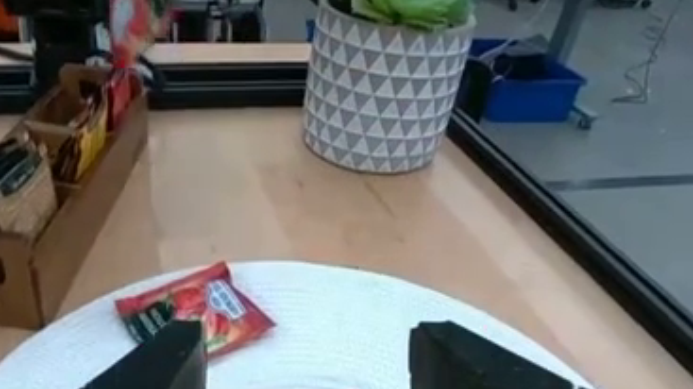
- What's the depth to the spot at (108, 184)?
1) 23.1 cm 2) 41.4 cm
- 2
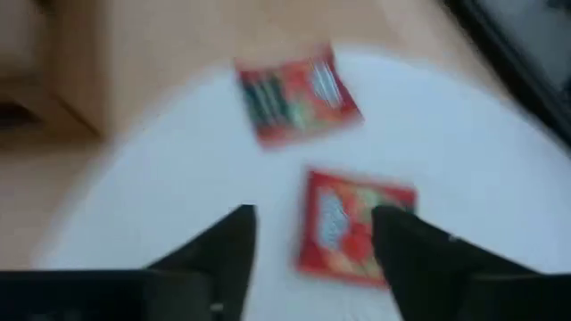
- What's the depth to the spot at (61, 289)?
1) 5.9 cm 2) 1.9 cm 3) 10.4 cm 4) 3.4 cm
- 4
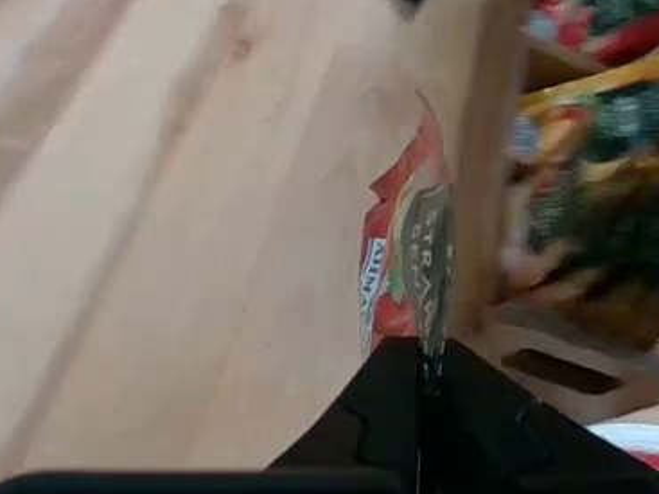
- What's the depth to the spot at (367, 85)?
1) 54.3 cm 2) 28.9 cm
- 2
